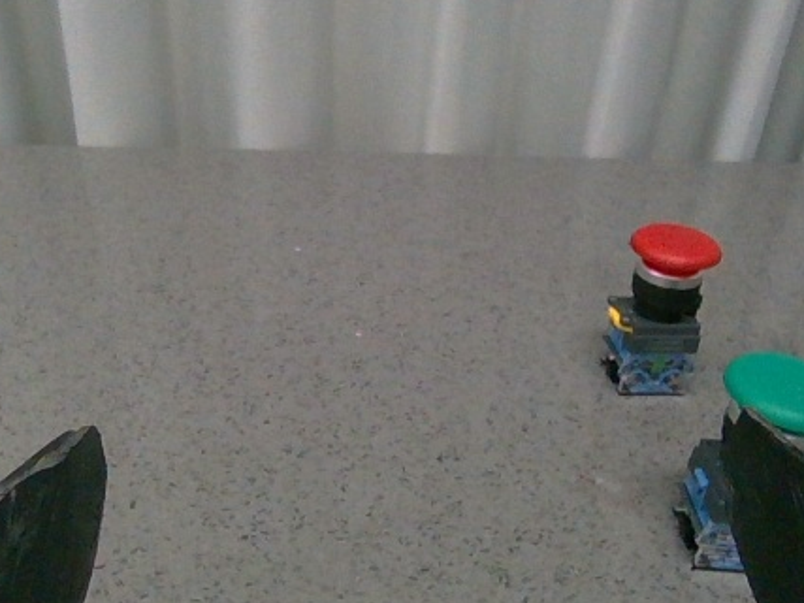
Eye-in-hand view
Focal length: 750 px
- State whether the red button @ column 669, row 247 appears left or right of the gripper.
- Right.
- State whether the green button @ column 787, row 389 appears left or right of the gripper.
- Right.
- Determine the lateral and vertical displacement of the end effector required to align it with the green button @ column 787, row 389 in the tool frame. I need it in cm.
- Right 14.0 cm, then down 8.1 cm.
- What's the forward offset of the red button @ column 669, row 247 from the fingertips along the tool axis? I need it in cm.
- 21.4 cm.
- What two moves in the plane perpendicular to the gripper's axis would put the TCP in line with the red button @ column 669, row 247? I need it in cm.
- Right 13.8 cm, then down 7.9 cm.
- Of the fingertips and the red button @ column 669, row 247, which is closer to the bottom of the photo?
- The fingertips.
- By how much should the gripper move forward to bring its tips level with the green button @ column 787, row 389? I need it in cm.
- 11.6 cm.
